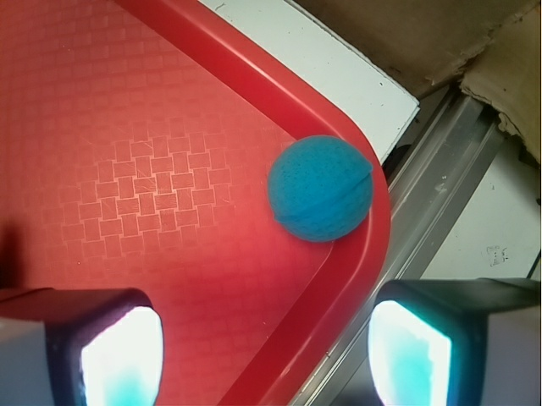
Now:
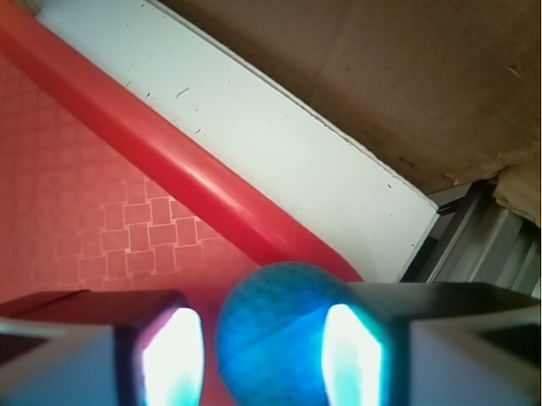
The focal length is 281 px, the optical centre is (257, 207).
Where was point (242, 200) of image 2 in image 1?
[274, 72]
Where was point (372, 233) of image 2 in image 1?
[367, 117]
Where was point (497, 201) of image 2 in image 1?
[462, 91]
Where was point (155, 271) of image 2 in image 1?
[205, 133]
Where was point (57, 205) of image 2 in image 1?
[127, 85]
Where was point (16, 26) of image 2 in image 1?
out of view
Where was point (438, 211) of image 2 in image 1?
[418, 106]
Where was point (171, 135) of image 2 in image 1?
[221, 26]
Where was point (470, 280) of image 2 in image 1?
[440, 145]
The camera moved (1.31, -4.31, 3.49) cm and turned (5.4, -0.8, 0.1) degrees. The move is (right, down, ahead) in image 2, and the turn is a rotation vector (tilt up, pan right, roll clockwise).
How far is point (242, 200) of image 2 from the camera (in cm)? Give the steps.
Same point in image 1: (274, 72)
Lens distortion: small
Corrected for the turn = (274, 72) rotated by (-5.4, 0.8, -0.1) degrees = (277, 103)
Shift in y = 103 - 200 = -97 px
Pixels from centre = 103 - 207 = -104 px
Depth = (focal length · move down - pixels from centre · move ahead) / shift = (281 · (-4.31) - (-104) · 3.49) / (-97) = (-1211.11 - (-362.96)) / (-97) = -848.15 / (-97) = 8.7 cm
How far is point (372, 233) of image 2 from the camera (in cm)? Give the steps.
Same point in image 1: (367, 117)
Lens distortion: small
Corrected for the turn = (367, 117) rotated by (-5.4, 0.8, -0.1) degrees = (369, 145)
Shift in y = 145 - 233 = -88 px
Pixels from centre = 145 - 207 = -62 px
Depth = (focal length · move down - pixels from centre · move ahead) / shift = (281 · (-4.31) - (-62) · 3.49) / (-88) = (-1211.11 - (-216.38)) / (-88) = -994.73 / (-88) = 11.3 cm
